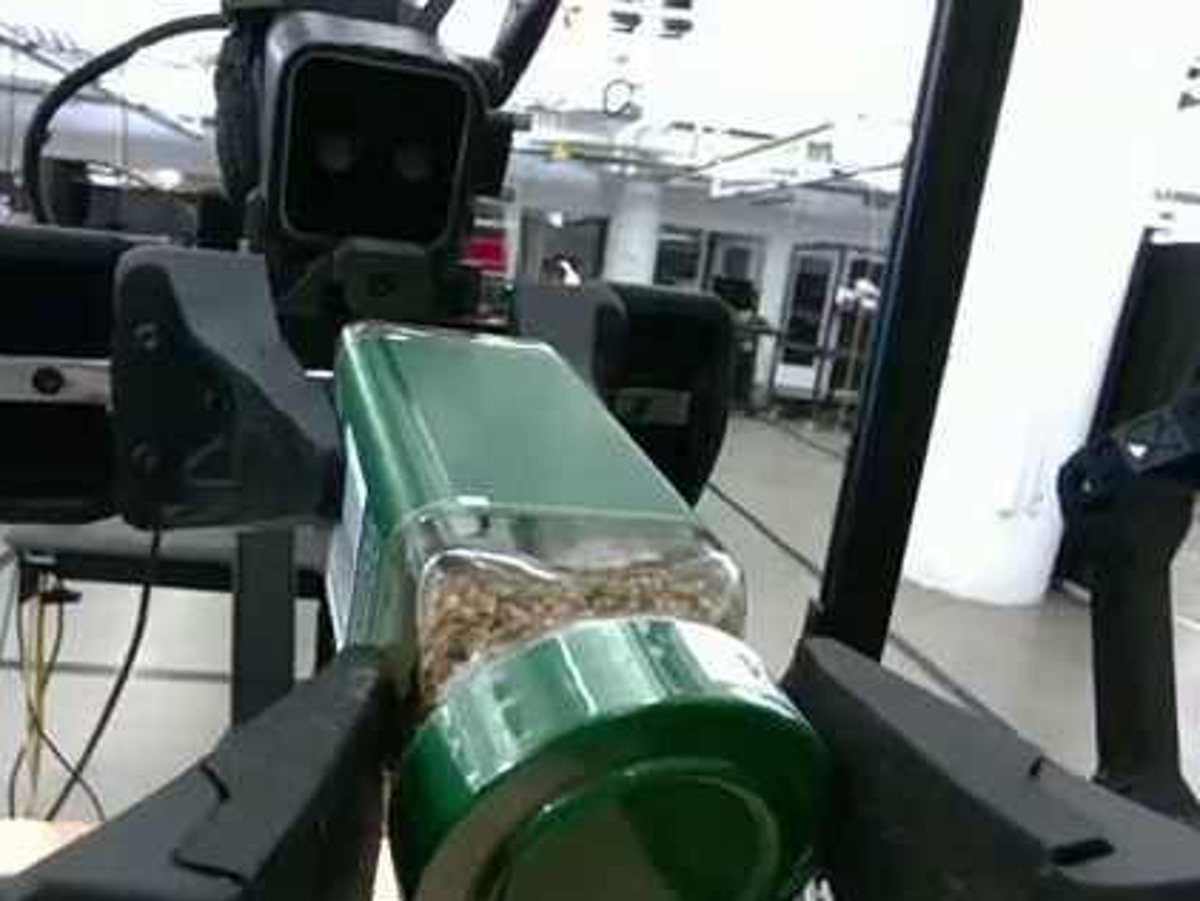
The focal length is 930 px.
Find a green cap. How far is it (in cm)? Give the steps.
Position in the image: (611, 774)
Endpoints: (395, 855), (821, 774)
Span in pixels = √((821 − 395)² + (855 − 774)²) = 434 px
Real span ≈ 4.0 cm
Distance from the camera = focal length × real span / span in pixels = 930 × 4.0 / 434 = 8.6 cm
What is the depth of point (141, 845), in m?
0.062
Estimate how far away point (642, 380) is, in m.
0.225
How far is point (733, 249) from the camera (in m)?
5.271
